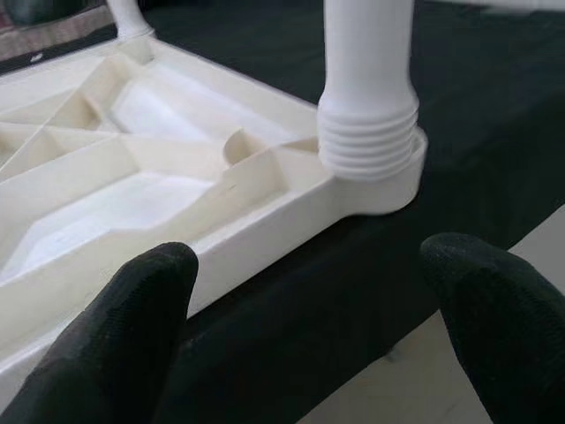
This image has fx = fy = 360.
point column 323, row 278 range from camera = 20.5 centimeters
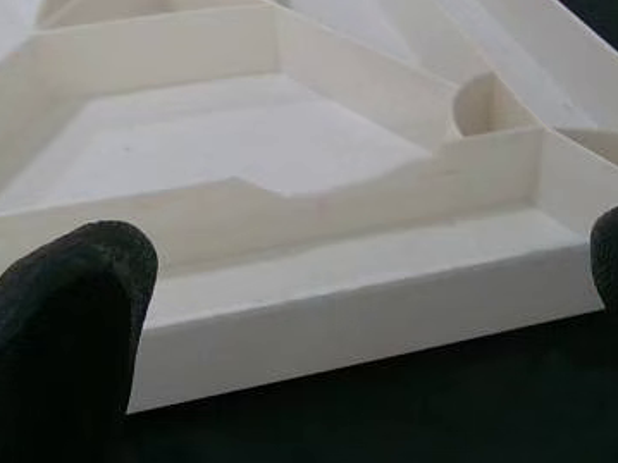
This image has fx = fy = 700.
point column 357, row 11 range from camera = 35.3 centimeters
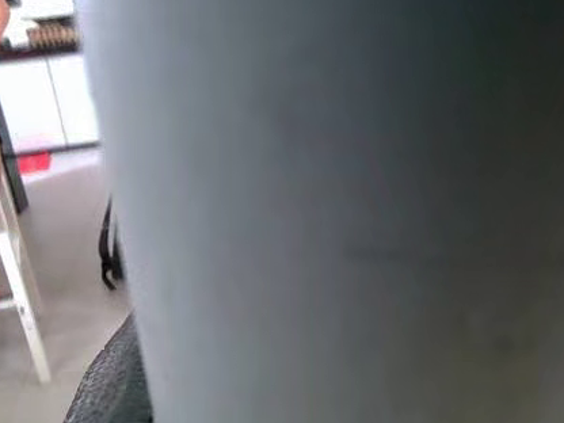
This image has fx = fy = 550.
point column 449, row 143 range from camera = 4.2 centimeters
